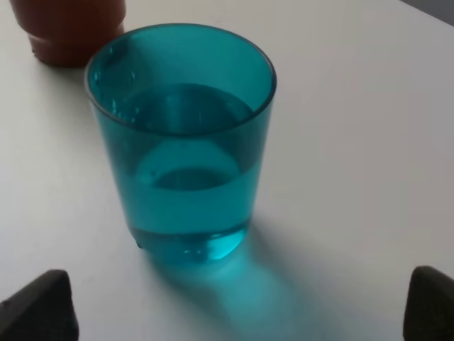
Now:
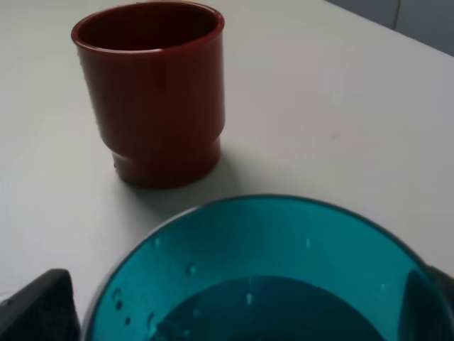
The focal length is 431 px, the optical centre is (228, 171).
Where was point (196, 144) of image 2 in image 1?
[103, 25]
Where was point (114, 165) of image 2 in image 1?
[32, 51]
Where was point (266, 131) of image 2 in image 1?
[160, 18]
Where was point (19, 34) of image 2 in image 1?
out of view
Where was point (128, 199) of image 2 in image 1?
[50, 77]
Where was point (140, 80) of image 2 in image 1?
out of view
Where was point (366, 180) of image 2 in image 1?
hidden
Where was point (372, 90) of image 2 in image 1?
out of view
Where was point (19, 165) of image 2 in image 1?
out of view
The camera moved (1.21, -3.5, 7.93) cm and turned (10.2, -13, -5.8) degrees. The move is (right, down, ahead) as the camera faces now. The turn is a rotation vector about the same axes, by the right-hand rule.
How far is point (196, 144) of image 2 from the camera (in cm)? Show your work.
Same point in image 1: (103, 25)
Lens distortion: small
Corrected for the turn = (103, 25) rotated by (-10.2, 13, 5.8) degrees = (218, 104)
Parallax in y = 104 − 144 = -40 px
Pixels from centre = 104 − 171 = -67 px
Depth = (focal length × move down − pixels from centre × move ahead) ÷ parallax = (431 × (-3.5) − (-67) × 7.93) ÷ (-40) = (-1508.5 − (-531.31)) ÷ (-40) = -977.19 ÷ (-40) = 24.4 cm
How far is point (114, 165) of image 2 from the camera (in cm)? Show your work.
Same point in image 1: (32, 51)
Lens distortion: small
Corrected for the turn = (32, 51) rotated by (-10.2, 13, 5.8) degrees = (153, 124)
Parallax in y = 124 − 165 = -41 px
Pixels from centre = 124 − 171 = -47 px
Depth = (focal length × move down − pixels from centre × move ahead) ÷ parallax = (431 × (-3.5) − (-47) × 7.93) ÷ (-41) = (-1508.5 − (-372.71)) ÷ (-41) = -1135.79 ÷ (-41) = 27.7 cm
